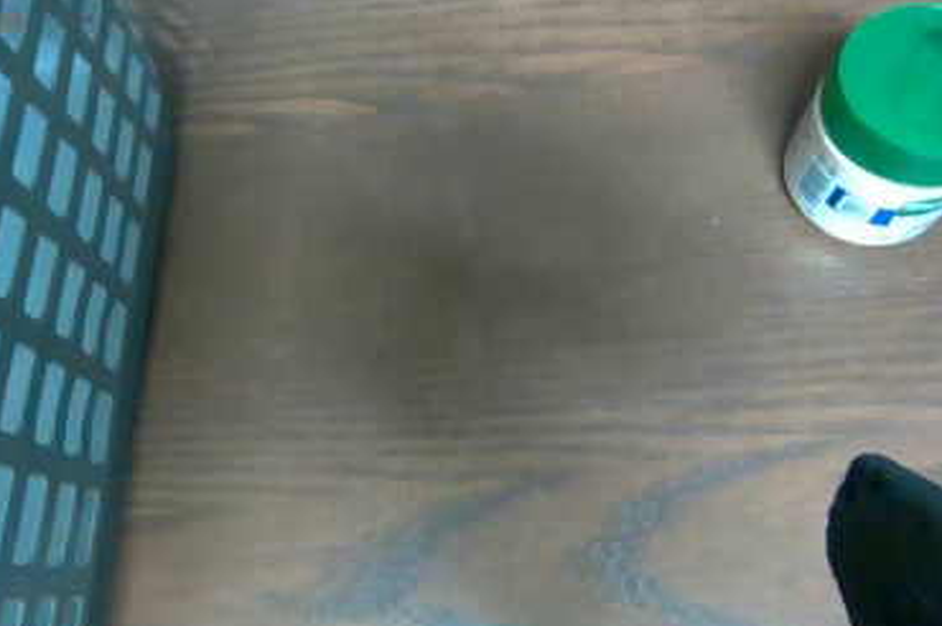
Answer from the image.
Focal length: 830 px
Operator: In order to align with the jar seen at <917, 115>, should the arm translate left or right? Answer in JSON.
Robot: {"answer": "right"}
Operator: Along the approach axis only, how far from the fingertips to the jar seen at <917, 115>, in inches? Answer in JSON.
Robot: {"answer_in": 7.9}
